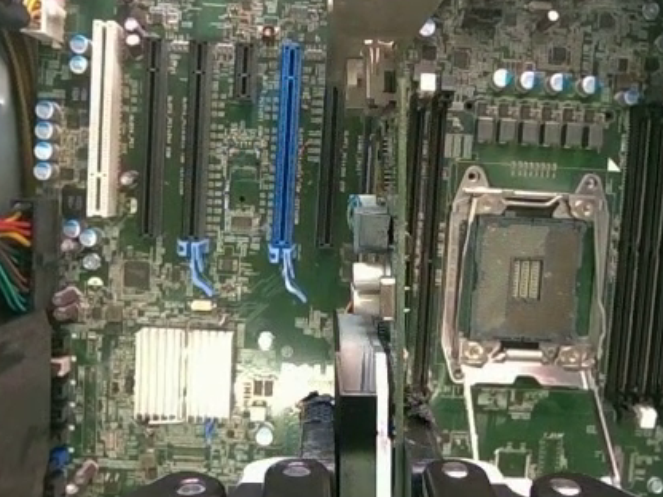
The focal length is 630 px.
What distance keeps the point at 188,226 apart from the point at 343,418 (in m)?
0.181

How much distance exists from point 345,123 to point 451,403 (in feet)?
0.467

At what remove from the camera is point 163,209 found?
0.951 feet

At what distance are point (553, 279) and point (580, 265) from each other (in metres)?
0.015

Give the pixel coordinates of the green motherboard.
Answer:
(222, 234)

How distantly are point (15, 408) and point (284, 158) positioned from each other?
150mm

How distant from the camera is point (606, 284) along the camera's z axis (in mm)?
300

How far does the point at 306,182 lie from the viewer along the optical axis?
29.0 centimetres

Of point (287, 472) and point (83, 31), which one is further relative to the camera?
point (83, 31)

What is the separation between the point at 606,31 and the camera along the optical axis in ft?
0.941

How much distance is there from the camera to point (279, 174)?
0.940 ft

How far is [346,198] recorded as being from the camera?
0.291 m

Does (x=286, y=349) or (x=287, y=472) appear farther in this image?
(x=286, y=349)

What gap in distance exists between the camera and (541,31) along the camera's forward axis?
28.5cm

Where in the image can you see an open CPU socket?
[525, 274]

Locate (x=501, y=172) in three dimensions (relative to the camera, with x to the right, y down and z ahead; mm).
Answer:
(79, -36, 293)

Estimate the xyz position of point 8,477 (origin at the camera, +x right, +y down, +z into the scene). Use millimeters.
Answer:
(-124, 88, 242)

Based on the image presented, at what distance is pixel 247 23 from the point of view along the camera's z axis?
28.3 centimetres

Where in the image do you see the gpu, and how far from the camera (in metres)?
(365, 395), 0.129 metres
